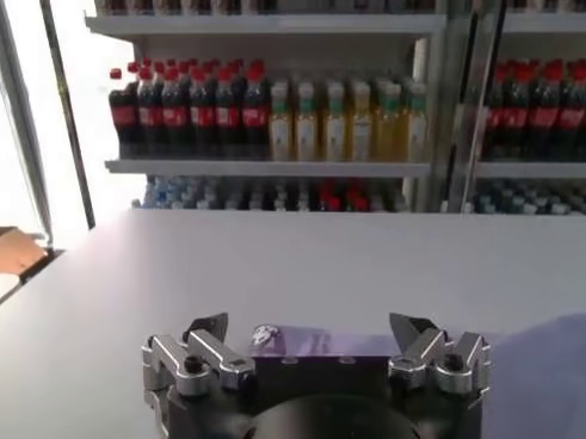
1. quick check: the surface at (60, 418) or the surface at (333, 196) closer to cam?
The surface at (60, 418).
2. distance camera the T-shirt at (584, 377)
290 mm.
3. Please tell me the depth of the surface at (137, 80) as seen from the camera.
1071 mm.
4. Depth estimate for the surface at (381, 320), please.
349 mm.
5. Estimate depth: the surface at (411, 19).
949 mm.
6. How far does the surface at (266, 348) lie from the point of view of this shot?
297 mm.
